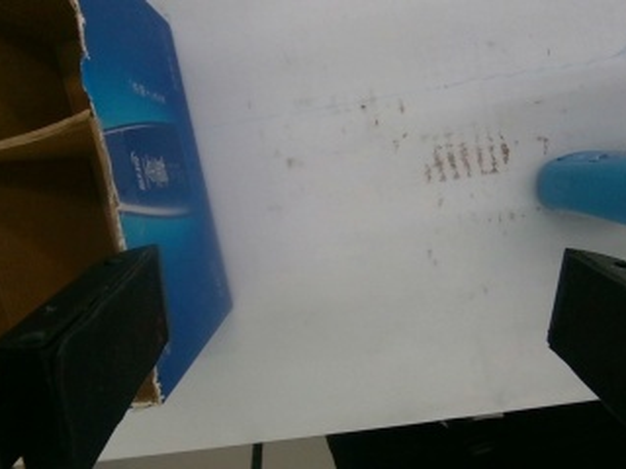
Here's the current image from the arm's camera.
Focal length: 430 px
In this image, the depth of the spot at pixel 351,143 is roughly 35.9 centimetres.
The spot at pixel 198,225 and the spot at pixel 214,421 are 20.3 centimetres apart.
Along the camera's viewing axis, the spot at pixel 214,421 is 40.7 centimetres out.
